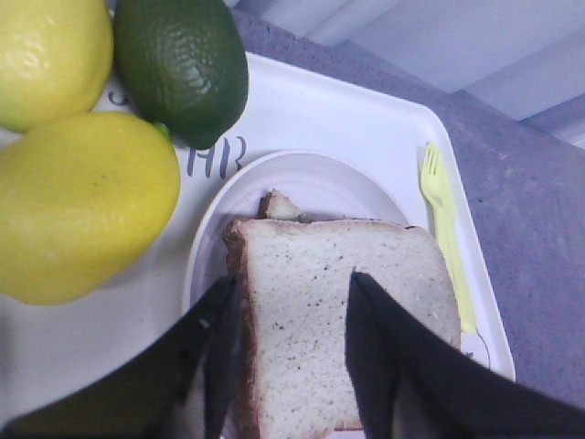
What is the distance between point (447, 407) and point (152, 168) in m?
0.145

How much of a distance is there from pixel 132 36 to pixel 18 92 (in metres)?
0.055

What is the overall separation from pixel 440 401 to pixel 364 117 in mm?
328

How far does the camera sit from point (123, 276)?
0.709 ft

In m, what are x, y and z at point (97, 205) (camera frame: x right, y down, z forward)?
(-0.070, 0.002, 0.160)

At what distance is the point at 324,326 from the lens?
225mm

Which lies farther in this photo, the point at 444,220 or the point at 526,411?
the point at 444,220

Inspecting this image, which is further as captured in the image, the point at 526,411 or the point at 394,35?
the point at 394,35

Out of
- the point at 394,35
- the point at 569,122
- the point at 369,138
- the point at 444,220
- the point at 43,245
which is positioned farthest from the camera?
the point at 569,122

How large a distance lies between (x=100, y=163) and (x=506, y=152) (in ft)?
1.650

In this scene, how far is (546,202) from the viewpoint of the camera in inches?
22.45

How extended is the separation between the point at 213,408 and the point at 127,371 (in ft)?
0.077

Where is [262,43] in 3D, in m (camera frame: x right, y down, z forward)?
(-0.022, -0.113, 0.327)

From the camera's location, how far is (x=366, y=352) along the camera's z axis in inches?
3.89

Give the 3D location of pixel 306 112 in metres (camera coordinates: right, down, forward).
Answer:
(0.010, -0.064, 0.331)

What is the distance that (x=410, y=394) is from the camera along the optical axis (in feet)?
0.238

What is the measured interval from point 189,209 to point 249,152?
0.061 metres

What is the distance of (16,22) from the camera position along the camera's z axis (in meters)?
0.169

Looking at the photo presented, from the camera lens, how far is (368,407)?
97 mm

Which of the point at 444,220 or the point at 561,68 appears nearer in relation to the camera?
the point at 444,220

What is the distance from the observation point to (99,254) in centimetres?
16.3

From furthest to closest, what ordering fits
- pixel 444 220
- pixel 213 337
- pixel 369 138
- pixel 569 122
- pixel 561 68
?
1. pixel 569 122
2. pixel 561 68
3. pixel 444 220
4. pixel 369 138
5. pixel 213 337

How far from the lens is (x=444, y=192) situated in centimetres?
41.3
